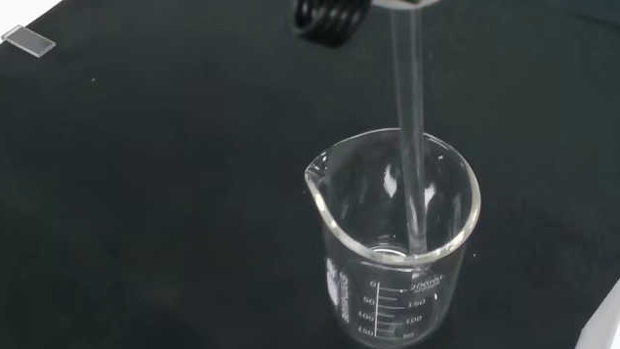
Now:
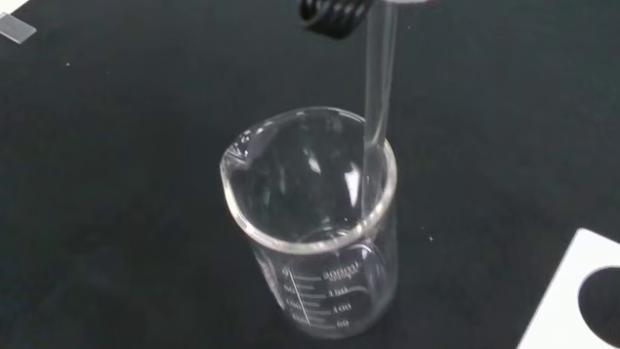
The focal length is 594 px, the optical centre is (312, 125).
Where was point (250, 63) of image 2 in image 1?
[279, 84]
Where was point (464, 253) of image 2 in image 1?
[507, 269]
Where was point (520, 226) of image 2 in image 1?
[556, 244]
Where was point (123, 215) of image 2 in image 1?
[167, 231]
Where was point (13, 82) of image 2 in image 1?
[35, 97]
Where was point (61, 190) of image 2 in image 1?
[98, 206]
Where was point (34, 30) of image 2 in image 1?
[53, 44]
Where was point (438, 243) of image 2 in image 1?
[482, 260]
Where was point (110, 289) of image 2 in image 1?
[162, 305]
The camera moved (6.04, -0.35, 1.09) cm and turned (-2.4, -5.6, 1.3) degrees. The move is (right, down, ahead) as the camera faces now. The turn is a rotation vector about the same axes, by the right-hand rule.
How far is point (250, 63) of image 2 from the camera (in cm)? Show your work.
Same point in image 1: (279, 84)
Lens distortion: small
With the camera's turn undone = (279, 84) rotated by (2.4, 5.6, -1.3) degrees = (336, 59)
Parallax in x = 336 - 250 = 86 px
Pixels from centre = 336 - 312 = 24 px
Depth = (focal length · move right - pixels from centre · move ahead) / parallax = (594 · 6.04 - 24 · 1.09) / 86 = (3587.76 - 26.16) / 86 = 3561.6 / 86 = 41.4 cm
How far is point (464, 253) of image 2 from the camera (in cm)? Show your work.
Same point in image 1: (507, 269)
Lens distortion: small
With the camera's turn undone = (507, 269) rotated by (2.4, 5.6, -1.3) degrees = (575, 243)
Parallax in x = 575 - 464 = 111 px
Pixels from centre = 575 - 312 = 263 px
Depth = (focal length · move right - pixels from centre · move ahead) / parallax = (594 · 6.04 - 263 · 1.09) / 111 = (3587.76 - 286.67) / 111 = 3301.09 / 111 = 29.7 cm
